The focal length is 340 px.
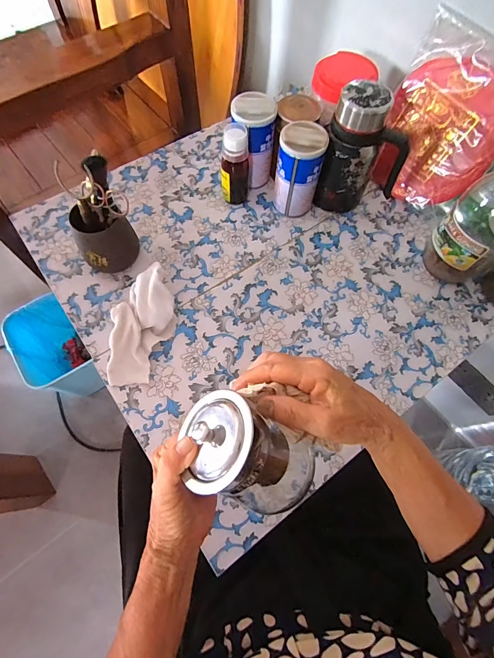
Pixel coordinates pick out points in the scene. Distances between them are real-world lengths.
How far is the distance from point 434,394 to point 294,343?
671 millimetres

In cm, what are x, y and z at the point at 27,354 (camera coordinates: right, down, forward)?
(-53.1, 6.1, 80.9)

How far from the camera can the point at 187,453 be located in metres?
0.254

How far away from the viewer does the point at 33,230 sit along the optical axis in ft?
1.717

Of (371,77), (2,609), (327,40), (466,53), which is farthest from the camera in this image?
(2,609)

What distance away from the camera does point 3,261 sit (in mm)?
1078

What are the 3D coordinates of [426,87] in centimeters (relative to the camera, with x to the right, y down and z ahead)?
(25.4, -34.2, 47.6)

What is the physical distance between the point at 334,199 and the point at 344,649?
0.534 meters

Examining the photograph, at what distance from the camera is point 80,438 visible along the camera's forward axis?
915 millimetres

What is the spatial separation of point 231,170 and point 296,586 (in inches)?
21.02

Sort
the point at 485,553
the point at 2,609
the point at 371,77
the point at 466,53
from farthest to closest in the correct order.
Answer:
the point at 2,609 → the point at 371,77 → the point at 466,53 → the point at 485,553

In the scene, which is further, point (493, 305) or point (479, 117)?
point (493, 305)

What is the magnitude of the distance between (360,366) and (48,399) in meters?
0.894

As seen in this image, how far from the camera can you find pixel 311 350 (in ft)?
1.510

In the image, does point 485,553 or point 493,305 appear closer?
point 485,553

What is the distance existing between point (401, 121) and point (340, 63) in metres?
0.125

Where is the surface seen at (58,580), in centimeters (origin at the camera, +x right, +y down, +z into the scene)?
(-44.4, 59.5, 79.1)

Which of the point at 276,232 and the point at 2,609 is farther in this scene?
the point at 2,609

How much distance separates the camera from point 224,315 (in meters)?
0.477

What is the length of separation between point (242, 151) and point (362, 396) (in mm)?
384

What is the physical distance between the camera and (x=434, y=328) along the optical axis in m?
0.478

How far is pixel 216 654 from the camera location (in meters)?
0.310

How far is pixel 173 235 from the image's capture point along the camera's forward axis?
1.737 feet
